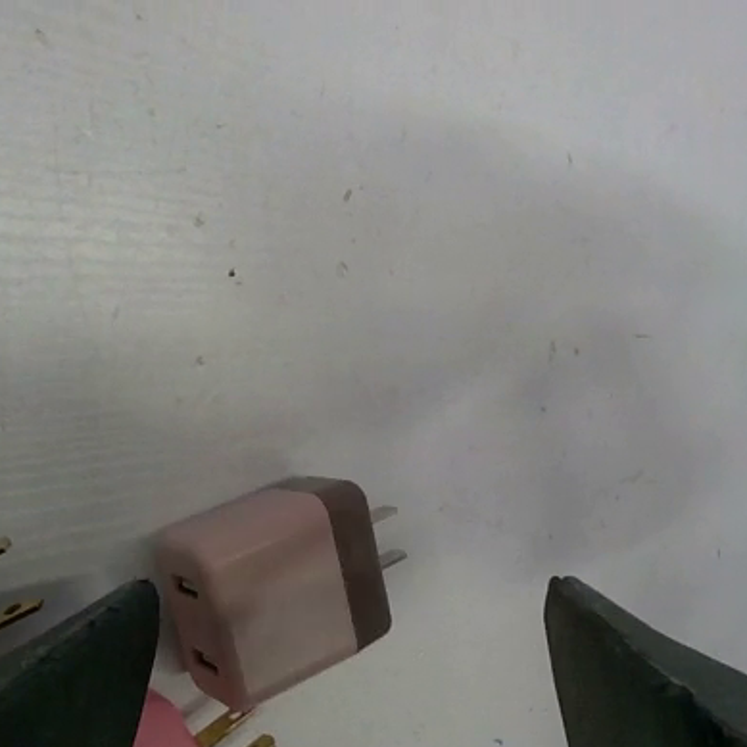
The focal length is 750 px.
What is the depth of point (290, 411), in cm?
18.9
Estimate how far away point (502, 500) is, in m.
0.25
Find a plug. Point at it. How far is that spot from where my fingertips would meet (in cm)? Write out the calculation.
Where the fingertips would meet: pixel (352, 591), depth ≈ 14.8 cm
Plug: pixel (273, 586), depth ≈ 15.9 cm
Forward = object depth - fingertip depth = 15.9 - 14.8 = 1.1 cm
Right of the fingertips ≈ -1.7 cm
Down from the fingertips ≈ 0.1 cm
Total distance = √(forward² + right² + down²) = √(1.1² + (-1.7)² + 0.1²) = 2.0 cm
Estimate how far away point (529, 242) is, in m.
0.24
